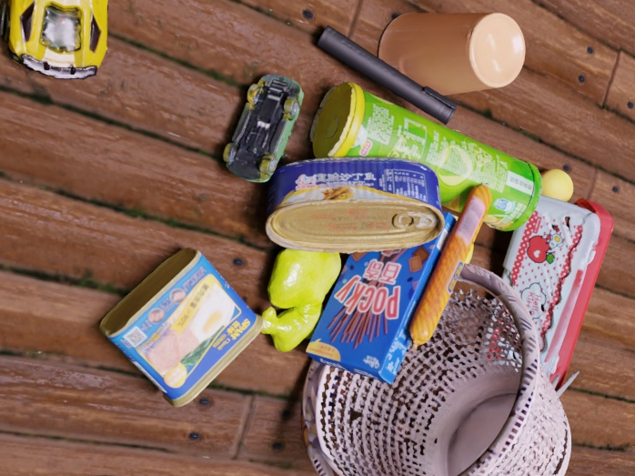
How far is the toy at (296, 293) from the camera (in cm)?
73.6
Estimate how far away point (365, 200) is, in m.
0.68
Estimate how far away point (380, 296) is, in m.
0.72
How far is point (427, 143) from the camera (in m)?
0.72
